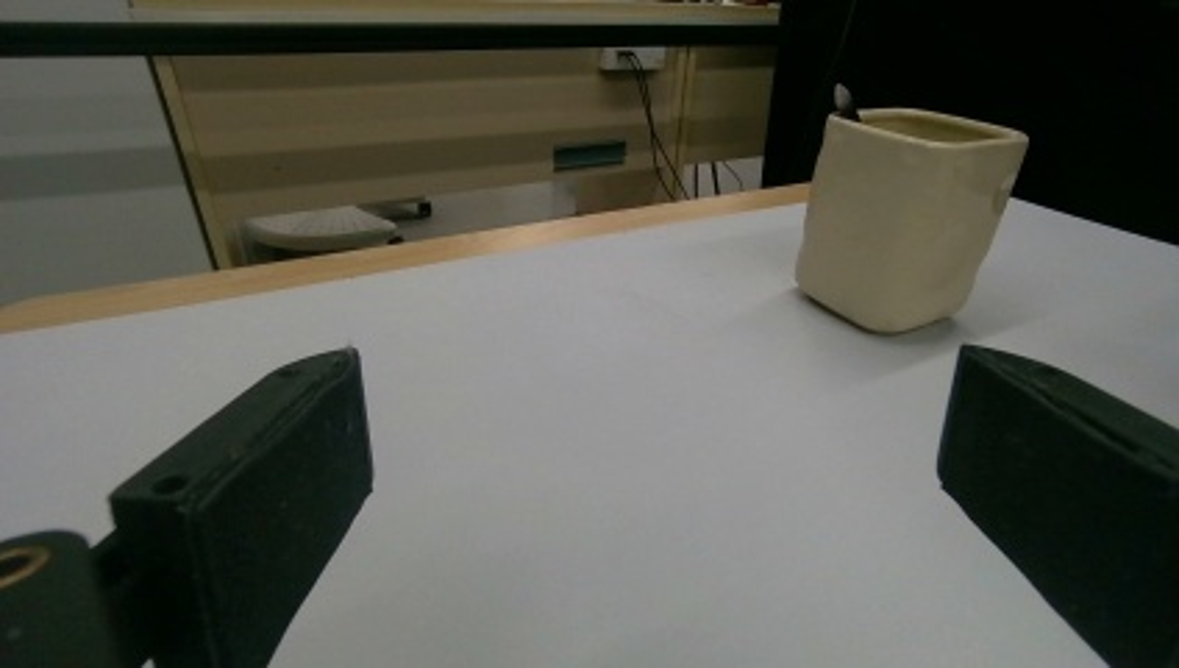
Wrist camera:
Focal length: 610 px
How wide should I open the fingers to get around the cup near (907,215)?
3.9 inches
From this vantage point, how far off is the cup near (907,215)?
11.8 inches
